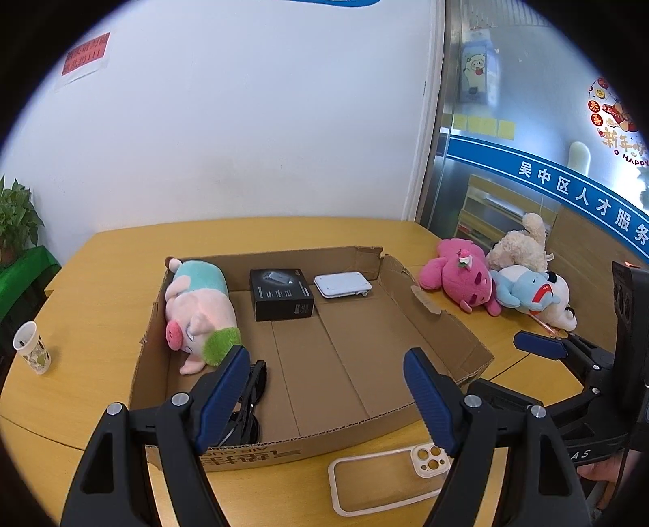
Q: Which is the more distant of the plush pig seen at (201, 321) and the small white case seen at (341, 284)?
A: the small white case
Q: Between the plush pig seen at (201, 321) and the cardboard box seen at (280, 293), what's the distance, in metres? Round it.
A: 0.16 metres
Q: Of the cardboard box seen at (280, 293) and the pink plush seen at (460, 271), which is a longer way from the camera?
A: the pink plush
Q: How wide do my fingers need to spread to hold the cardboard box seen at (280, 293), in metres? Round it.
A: 0.10 metres
